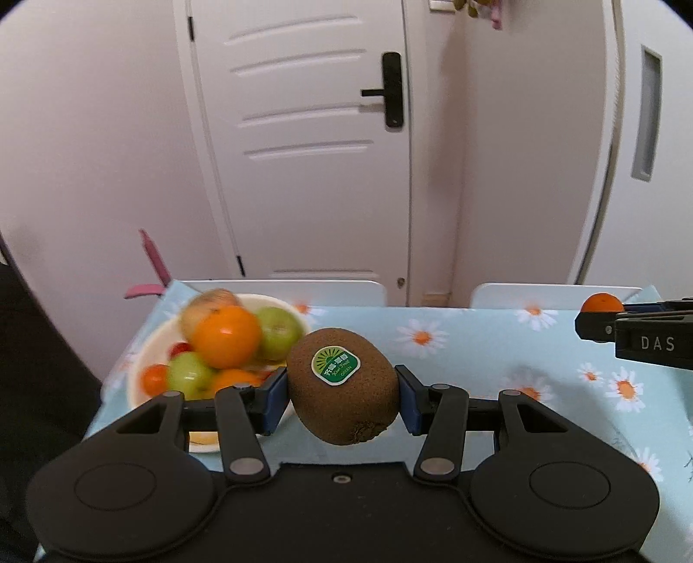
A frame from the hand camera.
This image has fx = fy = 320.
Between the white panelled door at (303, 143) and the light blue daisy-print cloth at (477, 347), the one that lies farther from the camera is the white panelled door.
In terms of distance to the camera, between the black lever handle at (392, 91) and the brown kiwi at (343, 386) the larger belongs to the black lever handle.
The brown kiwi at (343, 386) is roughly 5 cm across.
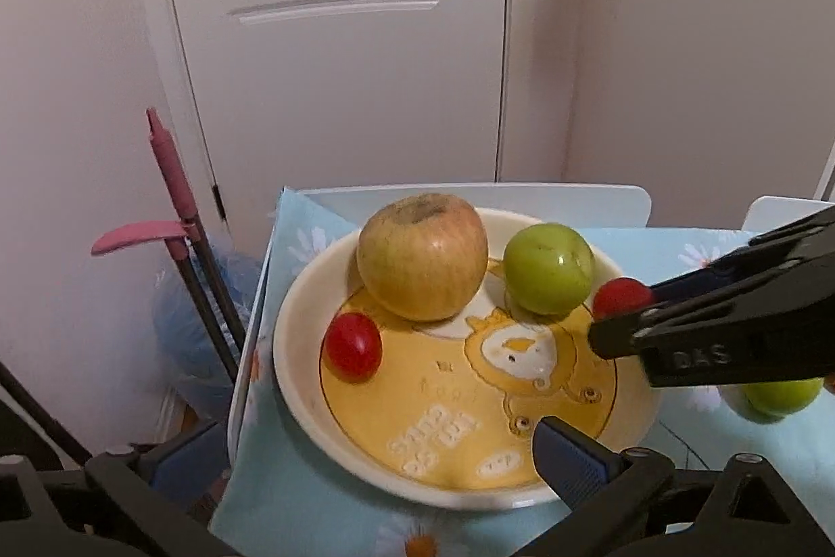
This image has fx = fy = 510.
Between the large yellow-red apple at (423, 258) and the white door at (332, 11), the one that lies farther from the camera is the white door.
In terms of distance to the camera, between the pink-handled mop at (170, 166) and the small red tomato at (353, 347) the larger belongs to the pink-handled mop.
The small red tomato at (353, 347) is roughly 3 cm across.
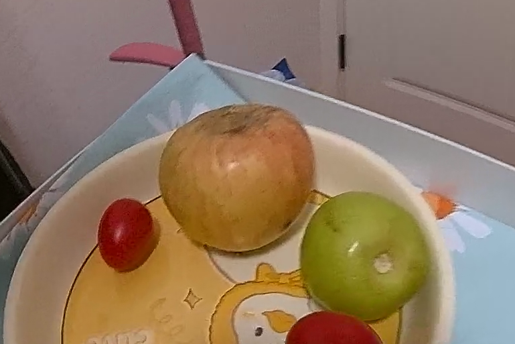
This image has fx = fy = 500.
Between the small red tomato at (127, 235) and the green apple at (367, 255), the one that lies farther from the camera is the small red tomato.
